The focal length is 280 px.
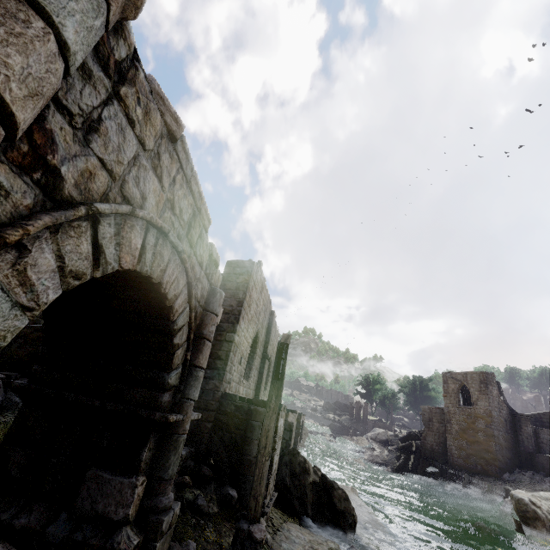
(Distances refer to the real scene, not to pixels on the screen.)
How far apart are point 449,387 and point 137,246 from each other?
151 feet

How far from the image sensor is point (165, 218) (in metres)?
3.97

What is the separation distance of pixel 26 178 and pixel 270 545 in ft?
36.0

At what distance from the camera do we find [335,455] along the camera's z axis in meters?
34.2

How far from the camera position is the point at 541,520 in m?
17.0

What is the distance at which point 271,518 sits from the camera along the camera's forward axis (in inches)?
397

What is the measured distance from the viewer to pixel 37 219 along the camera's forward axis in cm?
197

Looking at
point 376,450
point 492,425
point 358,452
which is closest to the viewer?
point 492,425

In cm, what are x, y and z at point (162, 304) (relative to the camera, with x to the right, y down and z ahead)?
(-186, 49, 457)

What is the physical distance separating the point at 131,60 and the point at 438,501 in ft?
121

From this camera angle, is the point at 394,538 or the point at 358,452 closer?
the point at 394,538

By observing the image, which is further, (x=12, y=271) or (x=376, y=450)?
(x=376, y=450)

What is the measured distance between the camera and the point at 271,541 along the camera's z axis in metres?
8.37

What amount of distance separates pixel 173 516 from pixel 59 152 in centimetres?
619

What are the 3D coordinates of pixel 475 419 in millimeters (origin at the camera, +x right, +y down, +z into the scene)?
(24604, 17755, 33719)

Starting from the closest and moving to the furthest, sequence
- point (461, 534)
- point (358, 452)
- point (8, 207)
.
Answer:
point (8, 207) → point (461, 534) → point (358, 452)

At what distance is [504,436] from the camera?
32062 millimetres

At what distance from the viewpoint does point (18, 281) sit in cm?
199

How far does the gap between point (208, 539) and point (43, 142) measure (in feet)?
26.6

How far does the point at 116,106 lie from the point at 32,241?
156cm

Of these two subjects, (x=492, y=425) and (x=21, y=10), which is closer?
(x=21, y=10)

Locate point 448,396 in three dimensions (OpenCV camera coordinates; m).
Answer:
(23.79, 16.71, 37.78)

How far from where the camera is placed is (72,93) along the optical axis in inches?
86.0
